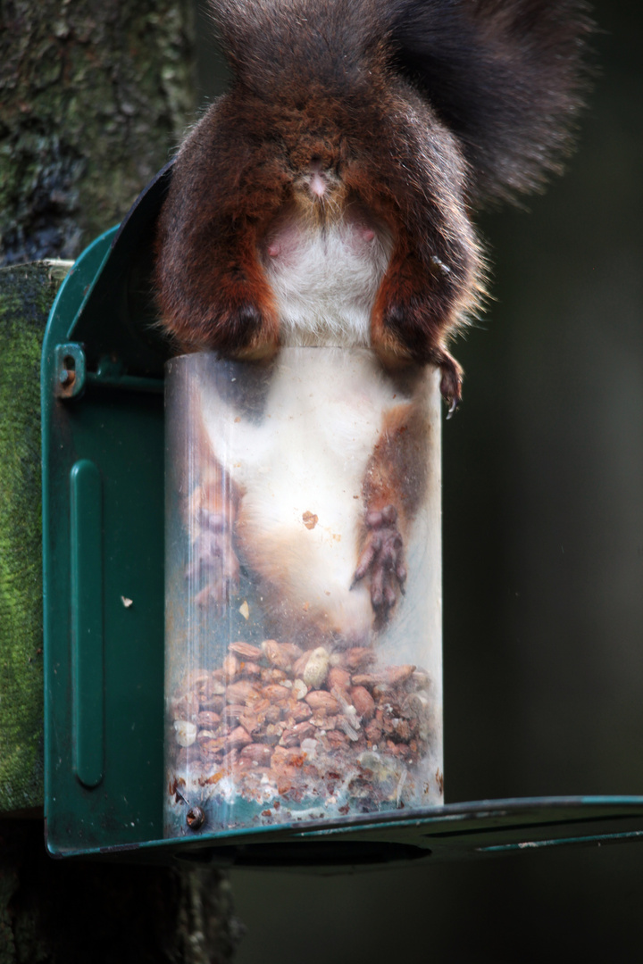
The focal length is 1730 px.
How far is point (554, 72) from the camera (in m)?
0.754
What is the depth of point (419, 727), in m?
0.652
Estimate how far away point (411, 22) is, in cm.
68.2
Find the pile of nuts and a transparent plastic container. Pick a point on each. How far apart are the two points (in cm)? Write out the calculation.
Pile of nuts: pixel (301, 734), depth ≈ 62.9 cm
Transparent plastic container: pixel (300, 587), depth ≈ 64.0 cm
Gap in the image plane ≈ 5.3 cm
Depth gap = 64.0 - 62.9 = 1.1 cm
Straight-line distance = √(gap in the image plane² + depth gap²) = √(5.3² + 1.1²) = 5.4 cm
